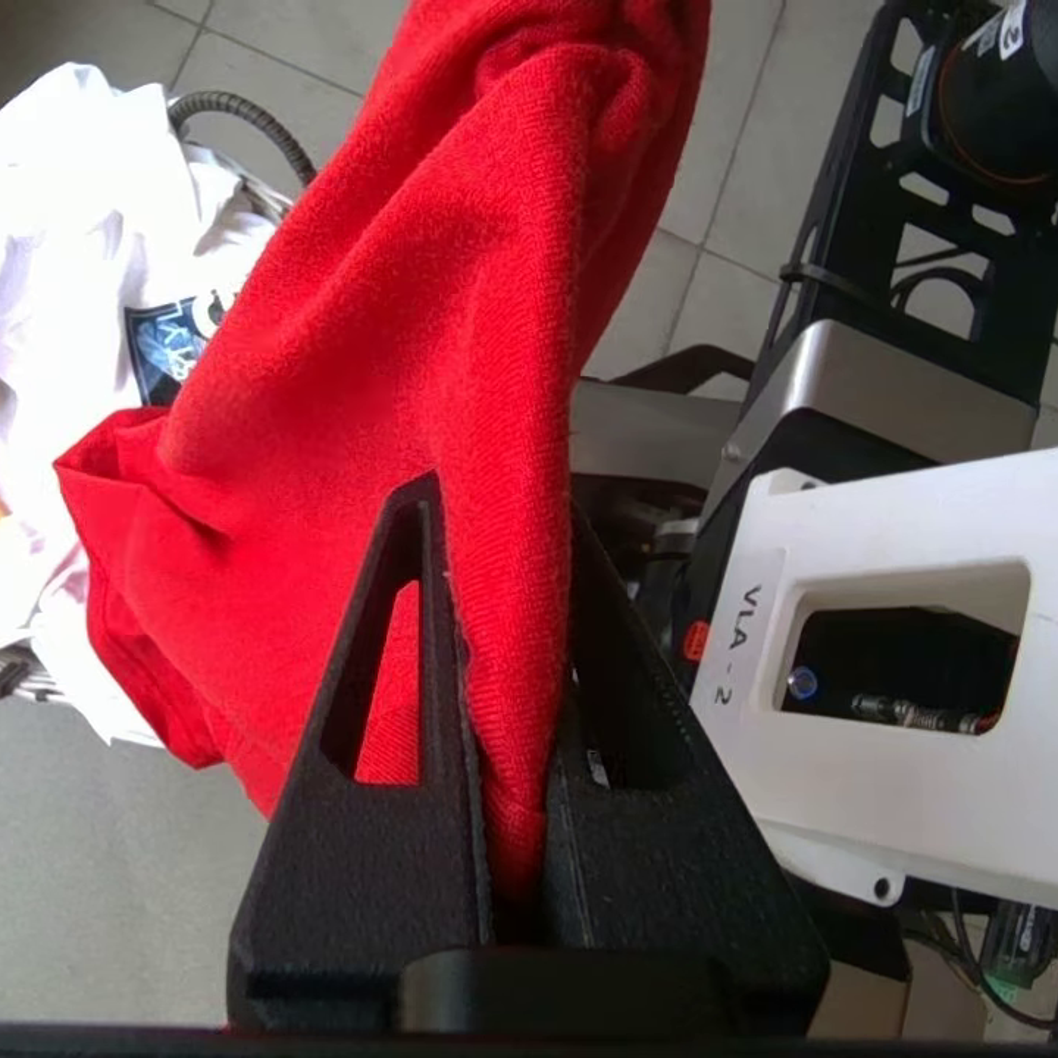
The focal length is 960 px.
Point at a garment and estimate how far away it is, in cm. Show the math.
Location: (128, 232)
Endpoints: (15, 642), (144, 87)
Span in the image = √((144 − 15)² + (642 − 87)²) = 570 px
Physical span ≈ 37.8 cm
Distance from the camera = focal length × physical span ÷ span in the image = 960 × 37.8 ÷ 570 = 63.7 cm
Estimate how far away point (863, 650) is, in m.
0.505
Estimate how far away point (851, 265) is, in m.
0.520
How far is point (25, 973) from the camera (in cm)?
90.8
